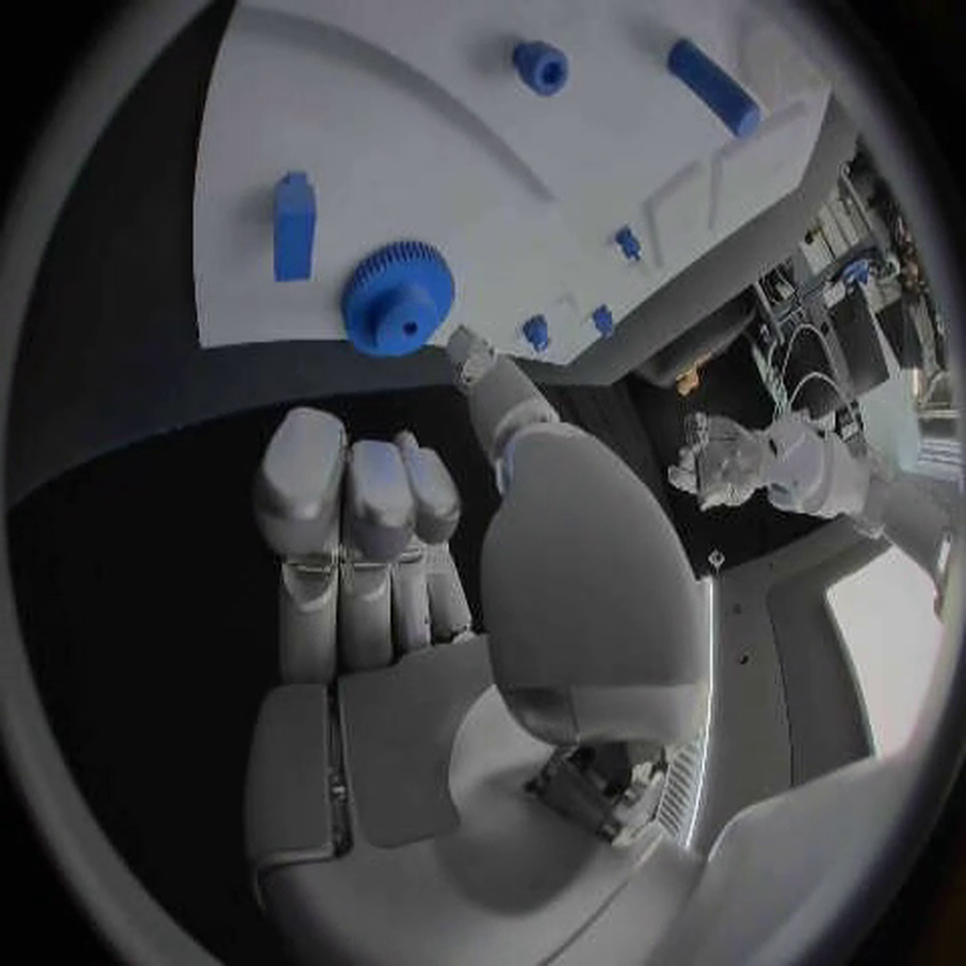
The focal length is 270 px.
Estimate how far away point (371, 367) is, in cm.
19.0
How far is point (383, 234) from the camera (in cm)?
9.9
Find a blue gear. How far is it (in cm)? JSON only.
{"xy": [397, 296], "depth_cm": 11.6}
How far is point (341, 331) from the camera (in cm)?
13.8
